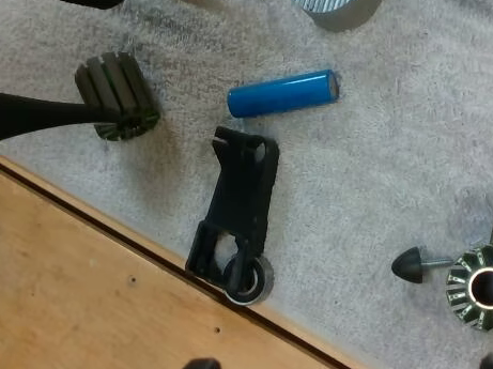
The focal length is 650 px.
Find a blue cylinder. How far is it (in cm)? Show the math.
Location: (311, 89)
Edges: (228, 105), (337, 84)
Size in the image = √((337 - 228)² + (105 - 84)²) = 111 px
Actual size ≈ 6.7 cm
Distance = focal length × actual size / size in the image = 650 × 6.7 / 111 = 39.2 cm
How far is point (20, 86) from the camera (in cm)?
46.8
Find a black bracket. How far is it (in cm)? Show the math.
Location: (249, 157)
Edges: (225, 290), (258, 136)
Size in the image = √((258 - 225)² + (290 - 136)²) = 157 px
Actual size ≈ 9.2 cm
Distance = focal length × actual size / size in the image = 650 × 9.2 / 157 = 38.1 cm
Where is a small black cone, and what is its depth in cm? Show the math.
Location: (406, 265)
Edges: (407, 250), (407, 280)
Size in the image = 280 - 250 = 30 px
Actual size ≈ 1.6 cm
Distance = focal length × actual size / size in the image = 650 × 1.6 / 30 = 34.7 cm
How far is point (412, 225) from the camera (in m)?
0.354
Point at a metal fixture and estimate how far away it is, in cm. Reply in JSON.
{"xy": [492, 287], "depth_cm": 30.0}
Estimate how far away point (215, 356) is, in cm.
39.2
